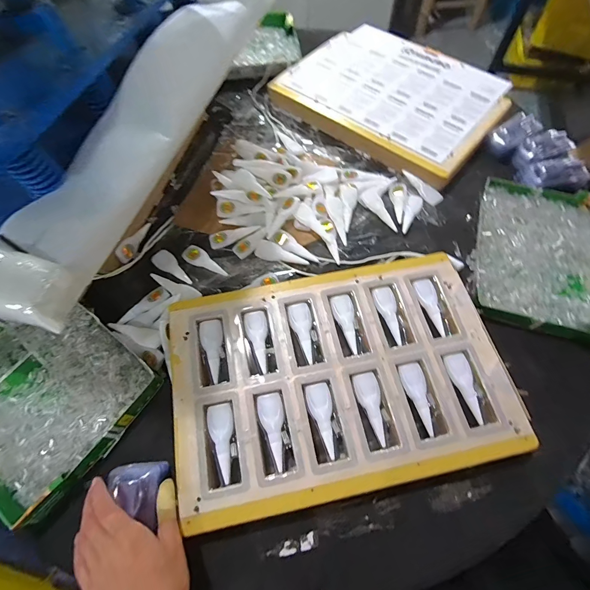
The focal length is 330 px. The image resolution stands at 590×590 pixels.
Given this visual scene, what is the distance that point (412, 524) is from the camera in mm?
380

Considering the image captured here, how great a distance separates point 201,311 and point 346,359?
209mm

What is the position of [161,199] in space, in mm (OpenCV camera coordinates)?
(-240, -172, 589)

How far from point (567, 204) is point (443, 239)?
9.00 inches

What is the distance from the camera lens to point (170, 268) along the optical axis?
0.52 meters

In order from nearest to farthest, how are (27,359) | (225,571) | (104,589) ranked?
(104,589)
(225,571)
(27,359)

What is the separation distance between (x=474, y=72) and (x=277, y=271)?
2.032 ft

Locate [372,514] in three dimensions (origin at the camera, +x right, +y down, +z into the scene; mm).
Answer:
(91, 256, 381)

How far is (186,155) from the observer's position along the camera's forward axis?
640mm

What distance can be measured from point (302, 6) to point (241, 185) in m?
2.21

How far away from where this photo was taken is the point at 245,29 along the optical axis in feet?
1.93

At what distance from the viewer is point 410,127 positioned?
0.62 meters

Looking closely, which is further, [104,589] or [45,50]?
[45,50]

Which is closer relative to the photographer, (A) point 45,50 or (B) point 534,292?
(A) point 45,50

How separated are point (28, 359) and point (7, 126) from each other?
12.21 inches

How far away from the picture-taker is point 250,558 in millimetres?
365

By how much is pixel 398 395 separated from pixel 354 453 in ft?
0.28

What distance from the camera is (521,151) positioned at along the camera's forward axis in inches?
23.79

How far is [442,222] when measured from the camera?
566 millimetres

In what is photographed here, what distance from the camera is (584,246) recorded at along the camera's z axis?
533 millimetres

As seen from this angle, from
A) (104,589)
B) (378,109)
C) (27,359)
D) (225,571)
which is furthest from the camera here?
(378,109)

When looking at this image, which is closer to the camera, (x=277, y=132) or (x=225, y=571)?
(x=225, y=571)

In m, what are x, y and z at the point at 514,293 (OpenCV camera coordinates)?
(0.334, -0.003, 0.499)
